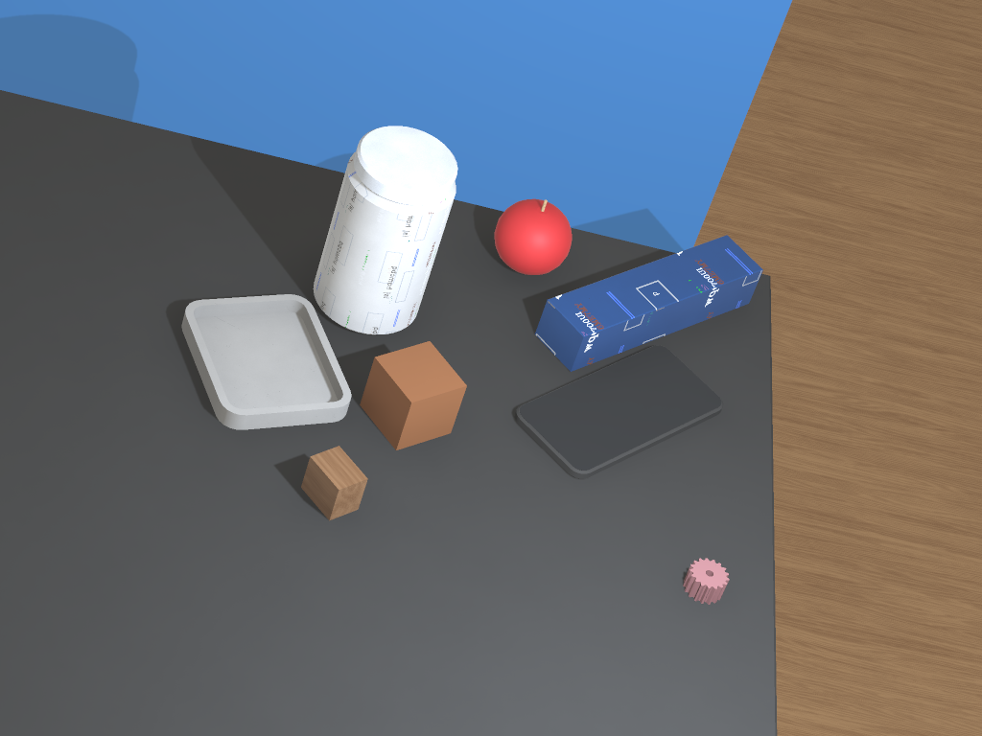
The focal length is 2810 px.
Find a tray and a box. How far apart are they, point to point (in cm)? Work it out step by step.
Tray: at (266, 361), depth ≈ 204.2 cm
Box: at (647, 302), depth ≈ 214.4 cm
Difference across the image ≈ 28.6 cm
Depth difference = 214.4 - 204.2 = 10.2 cm
Distance = sqrt(difference across the image^2 + depth difference^2) = sqrt(28.6^2 + 10.2^2) = 30.4 cm
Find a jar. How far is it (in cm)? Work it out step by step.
Location: (385, 230)
Edge pixels: (356, 330), (416, 129)
Apparent size = sqrt((416 - 356)^2 + (330 - 129)^2) = 210 px
Real size ≈ 15.7 cm
Distance = focal length * real size / apparent size = 2810 * 15.7 / 210 = 210.1 cm
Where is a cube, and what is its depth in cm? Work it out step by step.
Location: (412, 395)
Edge pixels: (381, 355), (444, 434)
Apparent size = sqrt((444 - 381)^2 + (434 - 355)^2) = 101 px
Real size ≈ 7.6 cm
Distance = focal length * real size / apparent size = 2810 * 7.6 / 101 = 211.4 cm
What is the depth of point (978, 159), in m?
4.080
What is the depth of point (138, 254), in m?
2.095
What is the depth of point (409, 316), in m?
2.096
